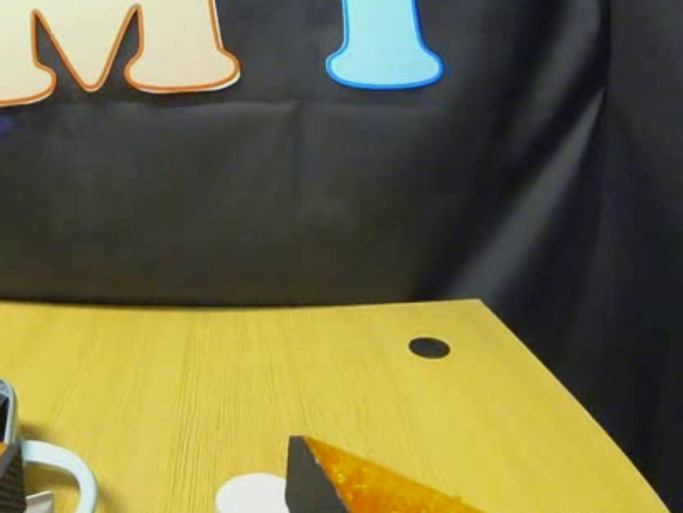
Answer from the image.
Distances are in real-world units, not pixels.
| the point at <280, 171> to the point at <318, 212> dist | 3 inches |
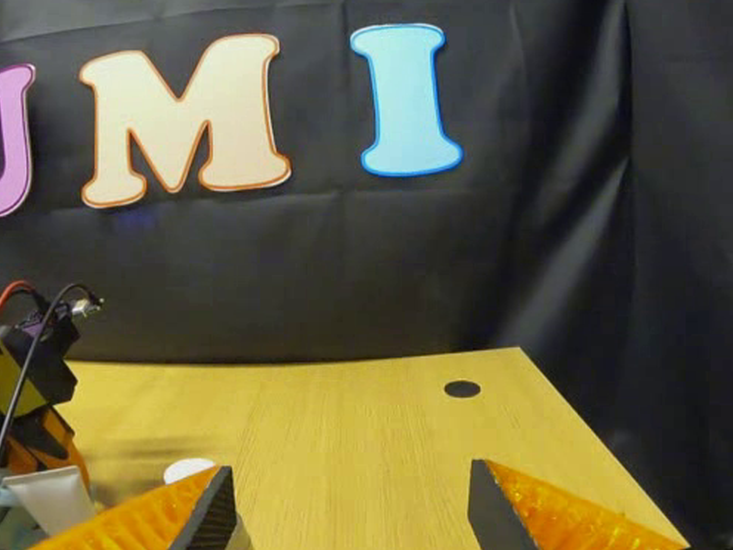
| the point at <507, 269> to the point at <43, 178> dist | 34 inches |
